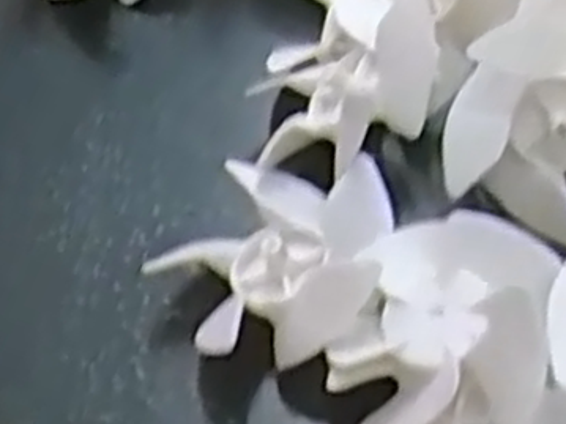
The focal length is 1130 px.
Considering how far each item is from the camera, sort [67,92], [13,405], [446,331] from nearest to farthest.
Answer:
[446,331] < [13,405] < [67,92]

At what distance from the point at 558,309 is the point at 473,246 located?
0.017 meters

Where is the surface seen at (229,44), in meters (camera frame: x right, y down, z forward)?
(-0.012, -0.036, 0.244)

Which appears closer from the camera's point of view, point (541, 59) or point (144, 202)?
point (541, 59)

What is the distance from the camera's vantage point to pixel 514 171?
0.209m

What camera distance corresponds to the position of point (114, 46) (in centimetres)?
25.2

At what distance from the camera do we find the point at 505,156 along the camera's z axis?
20.7cm

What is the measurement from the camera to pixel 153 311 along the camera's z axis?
208mm

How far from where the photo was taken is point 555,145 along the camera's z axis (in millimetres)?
206

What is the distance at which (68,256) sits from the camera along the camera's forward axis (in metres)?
0.215

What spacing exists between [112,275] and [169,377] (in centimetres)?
2.5

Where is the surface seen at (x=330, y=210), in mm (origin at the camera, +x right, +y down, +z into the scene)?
(8, 0, 200)

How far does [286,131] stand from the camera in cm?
20.9

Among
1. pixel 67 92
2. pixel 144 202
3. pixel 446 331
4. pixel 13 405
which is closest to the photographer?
pixel 446 331

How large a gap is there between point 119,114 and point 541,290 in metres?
0.103

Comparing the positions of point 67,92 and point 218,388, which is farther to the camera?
point 67,92

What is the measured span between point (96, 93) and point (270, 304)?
2.94 inches

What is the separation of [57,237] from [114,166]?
0.020 meters

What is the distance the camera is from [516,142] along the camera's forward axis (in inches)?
8.13

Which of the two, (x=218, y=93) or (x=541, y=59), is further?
(x=218, y=93)

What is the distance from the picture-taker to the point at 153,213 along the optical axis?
0.220 m

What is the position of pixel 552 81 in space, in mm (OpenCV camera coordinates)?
(49, -24, 202)

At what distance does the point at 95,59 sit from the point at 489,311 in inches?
4.61
